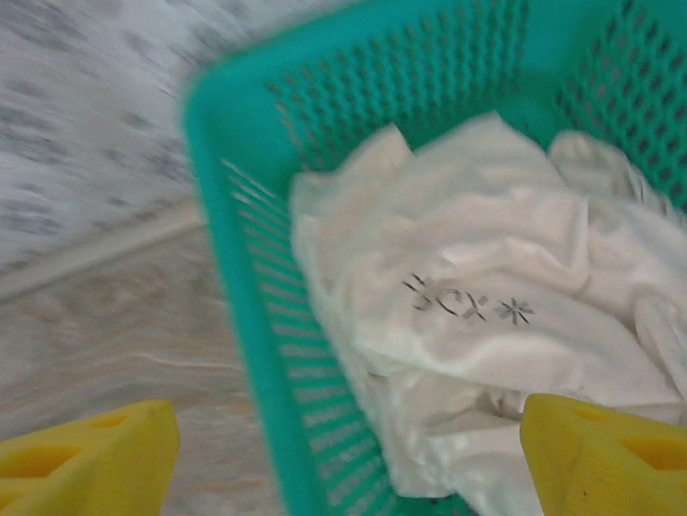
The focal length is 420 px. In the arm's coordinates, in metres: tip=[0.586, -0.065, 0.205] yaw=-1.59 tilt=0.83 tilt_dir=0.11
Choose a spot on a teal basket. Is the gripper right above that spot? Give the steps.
Teal basket: pixel (597, 67)
Spot straight below the gripper: (386, 422)
Error right in the picture ≈ 0.141 m
Error up in the picture ≈ 0.202 m
Picture right, in the arm's axes = (cos(yaw), sin(yaw)) = (cos(-1.59), sin(-1.59)) = (-0.019, -1.000)
Picture up, in the arm's axes = (-sin(yaw), cos(yaw)) = (1.000, -0.019)
Move = error right × picture right + error up × picture up = 0.141 × (-0.019, -1.000) + 0.202 × (1.000, -0.019) = (0.199, -0.145) m
Target = tip + move = (0.586, -0.065) + (0.199, -0.145) = (0.785, -0.210) m
Distance to move = √(0.199² + (-0.145)²) = 0.246 m
Lined up (within 0.02 m)? 0.246 ≥ 0.02, so no
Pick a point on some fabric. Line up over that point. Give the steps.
Fabric: pixel (485, 271)
Spot straight below the gripper: (386, 422)
Error right in the picture ≈ 0.057 m
Error up in the picture ≈ 0.072 m
Picture right, in the arm's axes = (cos(yaw), sin(yaw)) = (cos(-1.59), sin(-1.59)) = (-0.019, -1.000)
Picture up, in the arm's axes = (-sin(yaw), cos(yaw)) = (1.000, -0.019)
Move = error right × picture right + error up × picture up = 0.057 × (-0.019, -1.000) + 0.072 × (1.000, -0.019) = (0.071, -0.058) m
Target = tip + move = (0.586, -0.065) + (0.071, -0.058) = (0.657, -0.123) m
Distance to move = √(0.071² + (-0.058)²) = 0.092 m
Already lined up (within 0.02 m)? 0.092 ≥ 0.02, so no
